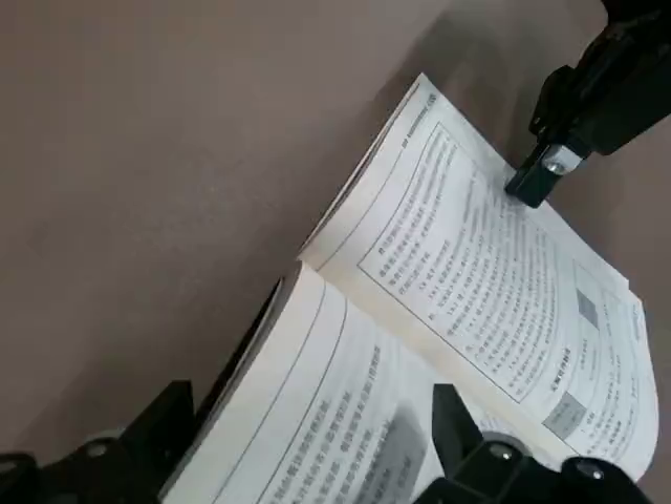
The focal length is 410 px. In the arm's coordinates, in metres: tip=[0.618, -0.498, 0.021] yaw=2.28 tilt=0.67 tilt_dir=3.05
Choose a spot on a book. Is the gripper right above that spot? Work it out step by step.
Book: at (461, 252)
Spot straight below the gripper: (315, 389)
Error right in the picture ≈ 0.087 m
Error up in the picture ≈ 0.071 m
Picture right, in the arm's axes = (cos(yaw), sin(yaw)) = (cos(2.28), sin(2.28)) = (-0.651, 0.759)
Picture up, in the arm's axes = (-sin(yaw), cos(yaw)) = (-0.759, -0.651)
Move = error right × picture right + error up × picture up = 0.087 × (-0.651, 0.759) + 0.071 × (-0.759, -0.651) = (-0.111, 0.020) m
Goal = tip + move = (0.618, -0.498) + (-0.111, 0.020) = (0.507, -0.478) m
Distance to move = √((-0.111)² + 0.020²) = 0.113 m
Lined up (within 0.02 m)? 0.113 ≥ 0.02, so no
